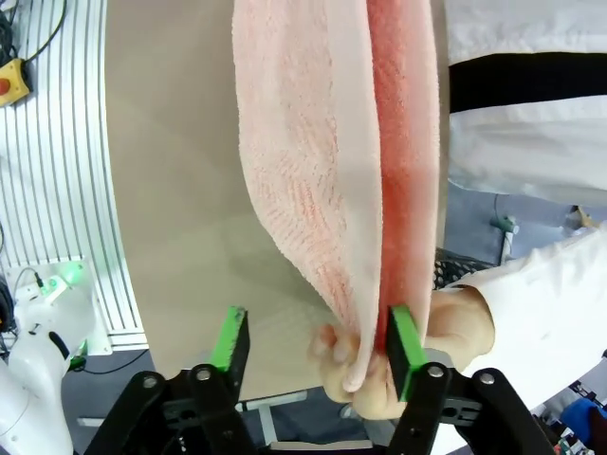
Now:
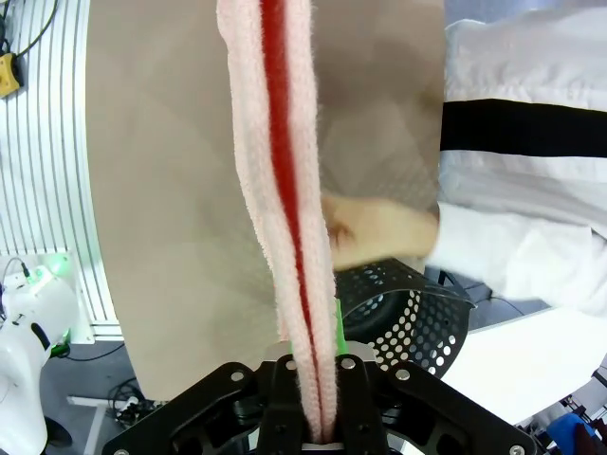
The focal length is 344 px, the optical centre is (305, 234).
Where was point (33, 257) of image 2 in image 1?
[46, 267]
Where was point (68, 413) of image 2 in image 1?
[78, 436]
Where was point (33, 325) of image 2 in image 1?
[51, 334]
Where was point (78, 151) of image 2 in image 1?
[92, 155]
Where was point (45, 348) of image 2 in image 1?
[65, 357]
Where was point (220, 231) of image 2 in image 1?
[246, 225]
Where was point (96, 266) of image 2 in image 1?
[113, 274]
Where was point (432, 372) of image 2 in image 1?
hidden
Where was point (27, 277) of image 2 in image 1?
[41, 287]
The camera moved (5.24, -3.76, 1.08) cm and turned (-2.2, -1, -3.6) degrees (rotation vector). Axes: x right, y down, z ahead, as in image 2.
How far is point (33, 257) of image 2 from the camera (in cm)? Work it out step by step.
In image 1: (46, 267)
Lens distortion: too large to triangulate
Depth ~ 60.2 cm
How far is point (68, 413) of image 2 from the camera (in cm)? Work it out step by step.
In image 1: (78, 436)
Lens distortion: too large to triangulate
Depth ~ 167.3 cm
